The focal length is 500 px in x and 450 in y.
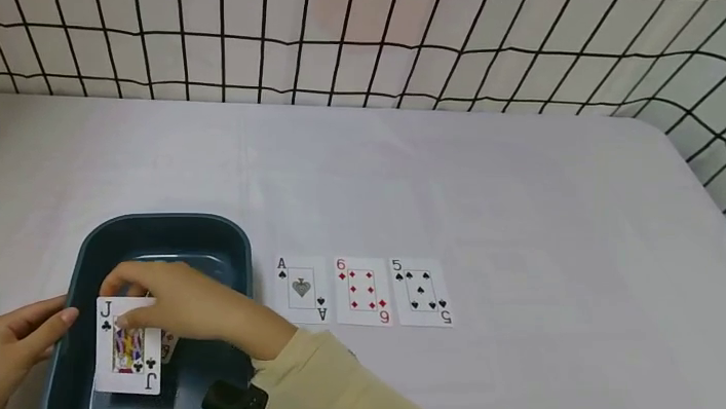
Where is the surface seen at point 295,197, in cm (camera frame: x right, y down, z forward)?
(-8.2, -0.9, 60.4)

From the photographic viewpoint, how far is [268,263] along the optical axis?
535 millimetres

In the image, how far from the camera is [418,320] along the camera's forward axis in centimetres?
53.0

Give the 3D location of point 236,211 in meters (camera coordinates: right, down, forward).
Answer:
(-0.148, 0.009, 0.574)

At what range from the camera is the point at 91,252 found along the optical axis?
42.7 centimetres

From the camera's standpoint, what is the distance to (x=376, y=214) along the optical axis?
1.995ft

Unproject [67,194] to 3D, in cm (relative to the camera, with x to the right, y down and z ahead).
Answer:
(-35.0, -1.3, 53.5)

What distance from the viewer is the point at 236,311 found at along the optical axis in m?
0.356

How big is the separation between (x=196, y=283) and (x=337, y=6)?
0.419 metres

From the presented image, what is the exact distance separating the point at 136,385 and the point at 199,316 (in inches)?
4.12

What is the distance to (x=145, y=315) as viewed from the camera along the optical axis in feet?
1.187

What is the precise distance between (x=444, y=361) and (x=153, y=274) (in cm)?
29.5

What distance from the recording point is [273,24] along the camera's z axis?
606mm

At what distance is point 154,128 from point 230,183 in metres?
0.148

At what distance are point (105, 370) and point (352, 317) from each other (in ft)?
0.795

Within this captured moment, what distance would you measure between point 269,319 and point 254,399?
63 millimetres

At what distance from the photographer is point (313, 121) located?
69.8 centimetres

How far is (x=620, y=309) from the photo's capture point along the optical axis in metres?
0.581
